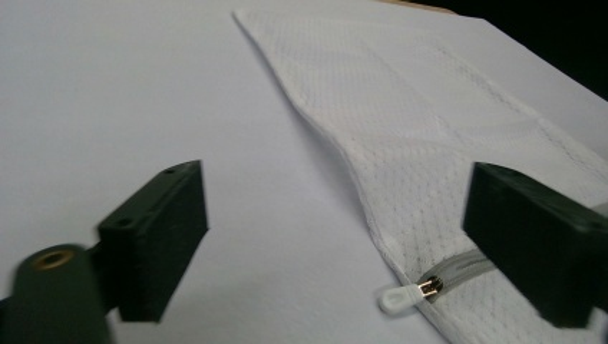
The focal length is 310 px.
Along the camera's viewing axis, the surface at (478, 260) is 0.18 m out.
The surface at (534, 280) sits 0.08 m from the camera.
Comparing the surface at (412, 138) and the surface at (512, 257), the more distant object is the surface at (412, 138).
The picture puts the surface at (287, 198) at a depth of 0.18 m.
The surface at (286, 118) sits 0.23 m from the camera.
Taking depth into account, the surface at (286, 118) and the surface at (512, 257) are 0.17 m apart.
